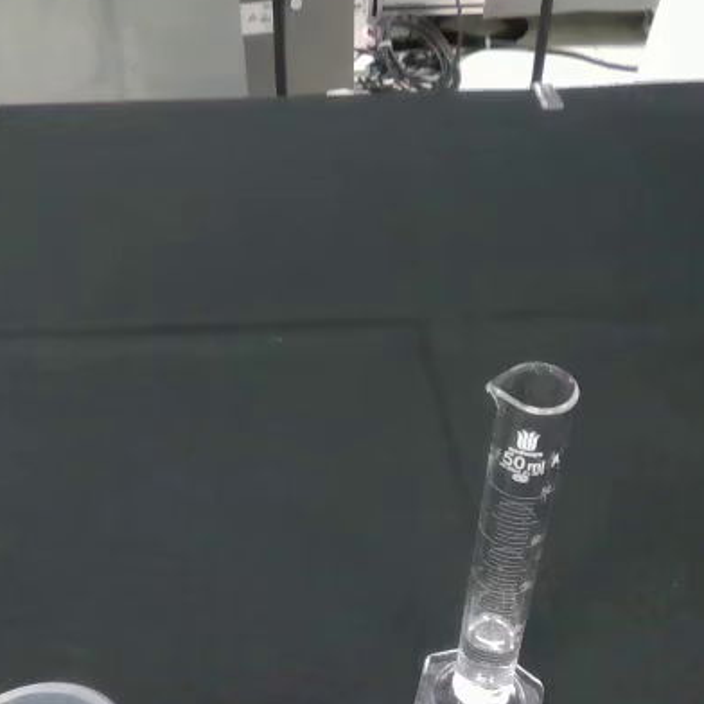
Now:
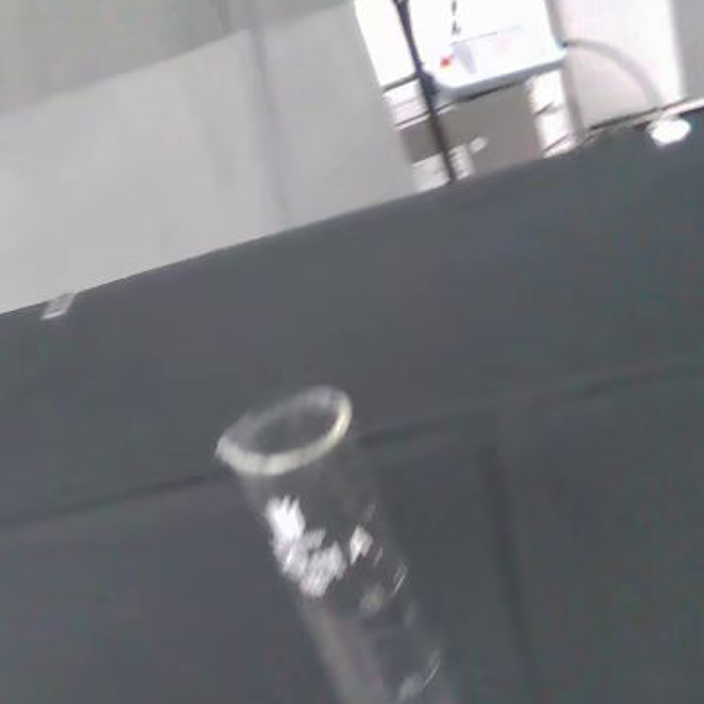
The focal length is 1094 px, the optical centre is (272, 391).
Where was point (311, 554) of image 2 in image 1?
[528, 461]
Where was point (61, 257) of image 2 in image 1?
out of view
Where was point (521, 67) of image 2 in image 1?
out of view
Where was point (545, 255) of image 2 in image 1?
[457, 189]
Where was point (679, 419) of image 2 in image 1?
[567, 355]
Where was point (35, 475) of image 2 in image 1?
[14, 288]
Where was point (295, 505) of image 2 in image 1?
[537, 436]
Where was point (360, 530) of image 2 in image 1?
[558, 454]
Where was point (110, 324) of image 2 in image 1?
[52, 148]
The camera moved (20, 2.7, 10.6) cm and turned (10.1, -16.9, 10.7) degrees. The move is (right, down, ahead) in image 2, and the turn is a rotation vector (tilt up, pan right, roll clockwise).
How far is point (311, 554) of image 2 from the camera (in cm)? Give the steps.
Same point in image 1: (528, 461)
Lens distortion: small
Without the rotation = (528, 461) rotated by (-10.1, 16.9, -10.7) degrees = (947, 591)
Disparity in x = 947 - 311 = 636 px
Pixels from centre = 947 - 272 = 675 px
Depth = (focal length * move right - pixels from centre * move ahead) / disparity = (1094 * 20 - 675 * 10.6) / 636 = (21880 - 7155) / 636 = 14725 / 636 = 23.2 cm
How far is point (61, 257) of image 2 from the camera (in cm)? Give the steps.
Same point in image 1: out of view, so can't triangulate
Estimated depth ≈ 195.1 cm
